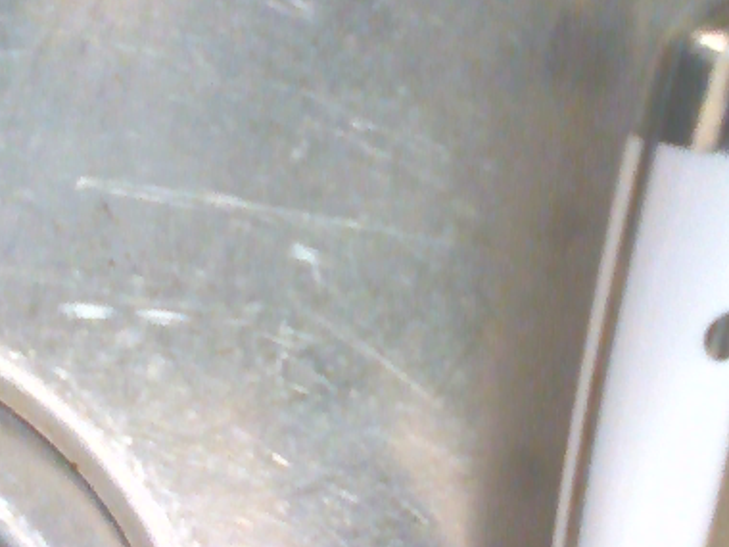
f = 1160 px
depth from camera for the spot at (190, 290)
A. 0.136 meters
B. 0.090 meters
A

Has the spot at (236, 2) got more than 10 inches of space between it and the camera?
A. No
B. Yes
A

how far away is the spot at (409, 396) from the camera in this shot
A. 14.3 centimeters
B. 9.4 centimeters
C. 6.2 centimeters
A

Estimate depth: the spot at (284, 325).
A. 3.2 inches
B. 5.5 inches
B

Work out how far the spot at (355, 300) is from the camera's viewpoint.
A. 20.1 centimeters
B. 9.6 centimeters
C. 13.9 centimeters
C

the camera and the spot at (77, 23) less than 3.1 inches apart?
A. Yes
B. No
B

